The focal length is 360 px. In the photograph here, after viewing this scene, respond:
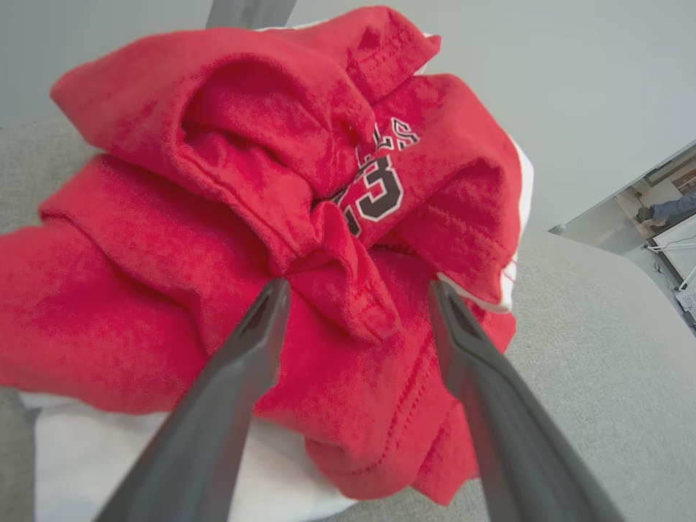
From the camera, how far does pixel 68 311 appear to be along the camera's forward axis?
3.35 inches

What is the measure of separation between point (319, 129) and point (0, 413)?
5.59 inches

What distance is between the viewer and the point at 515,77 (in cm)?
55.8

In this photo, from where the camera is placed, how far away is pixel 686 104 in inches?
27.91

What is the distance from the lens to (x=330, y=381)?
0.110 m

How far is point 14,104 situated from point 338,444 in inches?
21.69

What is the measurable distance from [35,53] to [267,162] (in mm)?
454

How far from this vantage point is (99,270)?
0.091 metres

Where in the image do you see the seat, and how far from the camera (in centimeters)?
[607, 363], 33.2 centimeters

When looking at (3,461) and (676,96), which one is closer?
(3,461)

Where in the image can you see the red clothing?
(207, 218)

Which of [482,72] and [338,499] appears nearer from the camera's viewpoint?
[338,499]

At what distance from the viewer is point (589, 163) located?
2.639 feet

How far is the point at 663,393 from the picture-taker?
0.366 m

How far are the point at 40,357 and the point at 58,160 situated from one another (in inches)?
5.70

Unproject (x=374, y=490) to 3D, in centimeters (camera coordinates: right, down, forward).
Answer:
(0.8, 7.2, 11.1)

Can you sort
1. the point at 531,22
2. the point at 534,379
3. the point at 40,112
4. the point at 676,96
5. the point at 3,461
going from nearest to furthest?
1. the point at 3,461
2. the point at 534,379
3. the point at 40,112
4. the point at 531,22
5. the point at 676,96

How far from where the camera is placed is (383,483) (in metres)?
0.110

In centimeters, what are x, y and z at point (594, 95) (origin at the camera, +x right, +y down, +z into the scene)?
(44.6, -30.0, 63.1)
